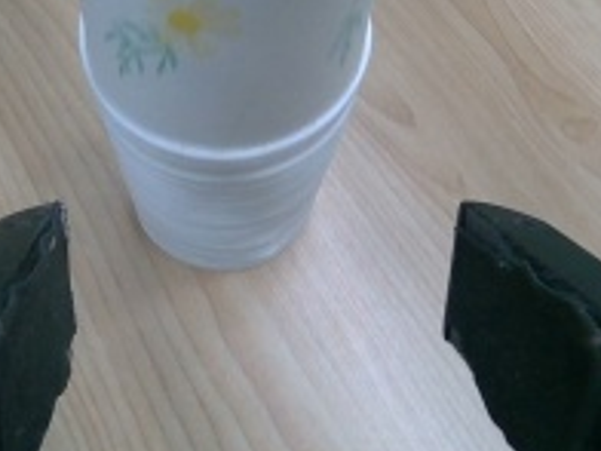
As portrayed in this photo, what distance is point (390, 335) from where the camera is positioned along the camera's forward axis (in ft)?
0.845

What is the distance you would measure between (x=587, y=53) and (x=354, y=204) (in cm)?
12.6

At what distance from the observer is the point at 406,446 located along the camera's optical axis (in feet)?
0.807

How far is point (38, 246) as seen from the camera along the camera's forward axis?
81mm

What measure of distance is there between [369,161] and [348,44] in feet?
0.427

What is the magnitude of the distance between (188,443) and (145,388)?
0.025m

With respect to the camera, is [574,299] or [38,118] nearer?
[574,299]

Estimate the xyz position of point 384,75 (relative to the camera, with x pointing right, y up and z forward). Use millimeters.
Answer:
(35, 64, 292)

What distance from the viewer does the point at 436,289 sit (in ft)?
0.870

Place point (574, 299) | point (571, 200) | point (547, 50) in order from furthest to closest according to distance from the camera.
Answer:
point (547, 50) > point (571, 200) > point (574, 299)

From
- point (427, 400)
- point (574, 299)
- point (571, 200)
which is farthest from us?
point (571, 200)

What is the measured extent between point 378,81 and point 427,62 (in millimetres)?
24

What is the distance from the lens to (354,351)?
0.254m

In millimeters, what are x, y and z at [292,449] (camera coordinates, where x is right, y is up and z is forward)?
(-3, -80, 240)

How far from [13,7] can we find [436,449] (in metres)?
0.253

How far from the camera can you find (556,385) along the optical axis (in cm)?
7.9

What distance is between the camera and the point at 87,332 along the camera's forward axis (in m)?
0.245

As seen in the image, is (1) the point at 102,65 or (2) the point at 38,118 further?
(2) the point at 38,118

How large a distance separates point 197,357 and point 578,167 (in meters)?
0.172

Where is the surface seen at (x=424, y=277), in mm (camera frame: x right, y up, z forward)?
(47, -20, 266)

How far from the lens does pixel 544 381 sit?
8.1 centimetres

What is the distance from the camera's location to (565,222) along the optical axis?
28.0 cm

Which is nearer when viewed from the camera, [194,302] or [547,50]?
[194,302]
